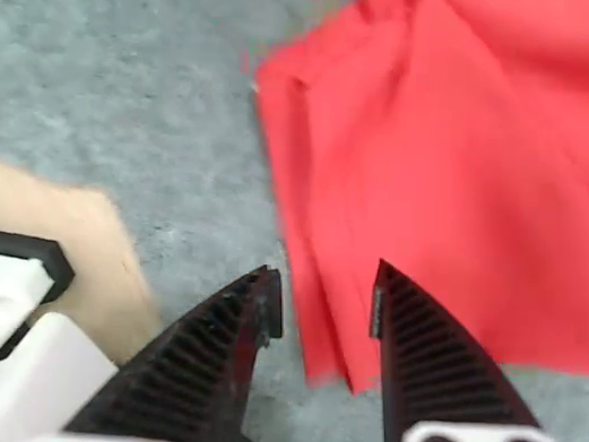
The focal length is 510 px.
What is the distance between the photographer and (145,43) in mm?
137

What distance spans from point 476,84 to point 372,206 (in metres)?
0.05

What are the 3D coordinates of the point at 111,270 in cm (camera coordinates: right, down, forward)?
(-5.8, 1.6, 16.6)

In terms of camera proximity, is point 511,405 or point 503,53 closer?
point 511,405

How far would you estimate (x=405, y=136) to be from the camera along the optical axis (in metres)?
0.15

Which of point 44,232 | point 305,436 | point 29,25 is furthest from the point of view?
point 305,436

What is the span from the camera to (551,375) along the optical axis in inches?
7.55

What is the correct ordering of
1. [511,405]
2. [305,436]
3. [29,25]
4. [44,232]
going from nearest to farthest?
[511,405], [29,25], [44,232], [305,436]

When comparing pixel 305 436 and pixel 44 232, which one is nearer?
pixel 44 232

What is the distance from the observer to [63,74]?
14.0 cm

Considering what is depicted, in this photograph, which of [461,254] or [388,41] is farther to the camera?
[461,254]

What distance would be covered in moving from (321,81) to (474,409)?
95 mm

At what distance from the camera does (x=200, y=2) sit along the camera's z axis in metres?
0.13

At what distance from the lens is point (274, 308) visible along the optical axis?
127 millimetres

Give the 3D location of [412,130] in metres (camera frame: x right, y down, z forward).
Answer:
(0.035, -0.027, 0.150)

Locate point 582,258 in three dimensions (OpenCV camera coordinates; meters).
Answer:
(0.094, 0.012, 0.165)

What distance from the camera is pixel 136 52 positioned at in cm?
13.8

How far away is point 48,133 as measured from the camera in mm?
146

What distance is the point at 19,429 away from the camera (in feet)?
0.40

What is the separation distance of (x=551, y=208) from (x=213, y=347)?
11.5 centimetres

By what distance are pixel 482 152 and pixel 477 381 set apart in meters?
0.08
